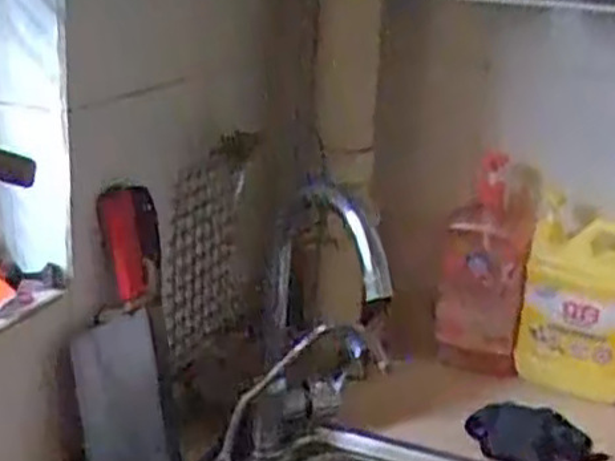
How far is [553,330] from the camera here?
3.678ft

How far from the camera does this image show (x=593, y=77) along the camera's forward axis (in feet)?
3.527

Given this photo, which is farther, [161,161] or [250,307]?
[250,307]

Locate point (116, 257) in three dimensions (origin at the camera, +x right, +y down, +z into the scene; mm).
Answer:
(-193, 27, 939)

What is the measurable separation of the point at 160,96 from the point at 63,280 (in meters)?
0.208

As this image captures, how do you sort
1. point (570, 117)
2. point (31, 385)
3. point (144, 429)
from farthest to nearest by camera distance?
point (570, 117) → point (144, 429) → point (31, 385)

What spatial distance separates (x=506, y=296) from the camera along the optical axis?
115.3cm

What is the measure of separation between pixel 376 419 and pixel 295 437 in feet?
0.655

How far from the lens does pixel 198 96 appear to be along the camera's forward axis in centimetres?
98.1

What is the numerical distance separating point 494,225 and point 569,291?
0.119 metres

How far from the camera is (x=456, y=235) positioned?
1135 millimetres

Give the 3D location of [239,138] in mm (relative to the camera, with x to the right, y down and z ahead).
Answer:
(-76, -102, 1031)

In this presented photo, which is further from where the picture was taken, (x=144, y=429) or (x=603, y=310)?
(x=603, y=310)

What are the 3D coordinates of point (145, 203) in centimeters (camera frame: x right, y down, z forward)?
(-16.4, -2.7, 93.8)

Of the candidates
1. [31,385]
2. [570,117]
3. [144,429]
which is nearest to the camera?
[31,385]

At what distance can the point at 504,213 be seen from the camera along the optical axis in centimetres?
112.4

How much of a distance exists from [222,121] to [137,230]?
181 mm

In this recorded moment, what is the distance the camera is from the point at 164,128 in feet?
3.042

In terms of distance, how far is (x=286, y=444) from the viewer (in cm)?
99.8

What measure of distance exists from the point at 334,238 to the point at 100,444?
43.8cm

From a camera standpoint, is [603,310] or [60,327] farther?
[603,310]

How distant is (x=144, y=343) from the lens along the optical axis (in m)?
0.893

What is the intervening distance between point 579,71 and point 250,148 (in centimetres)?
39.5
